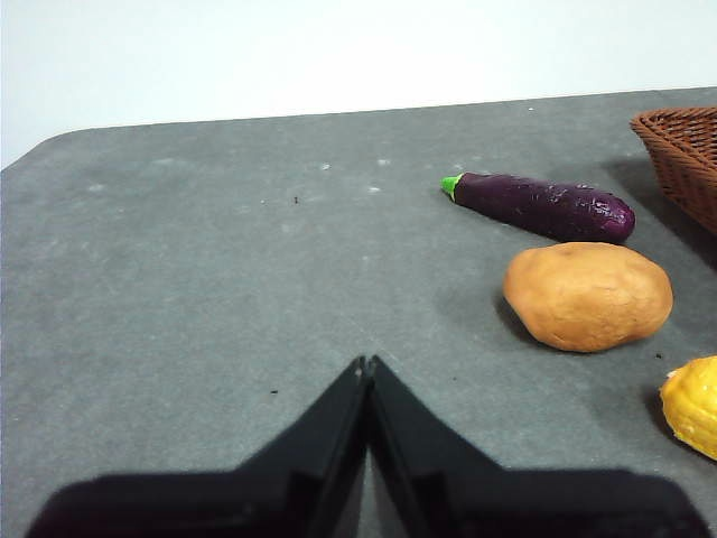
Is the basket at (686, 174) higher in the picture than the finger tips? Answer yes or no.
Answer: Yes.
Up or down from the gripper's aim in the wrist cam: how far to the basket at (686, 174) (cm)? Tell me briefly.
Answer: Just 0.4 cm up.
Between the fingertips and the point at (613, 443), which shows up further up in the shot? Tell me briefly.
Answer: In the shot, the fingertips appear further up.
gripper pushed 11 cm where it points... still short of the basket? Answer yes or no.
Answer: Yes
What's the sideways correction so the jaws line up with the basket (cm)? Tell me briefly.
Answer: Best guess: 24.1 cm to the right.
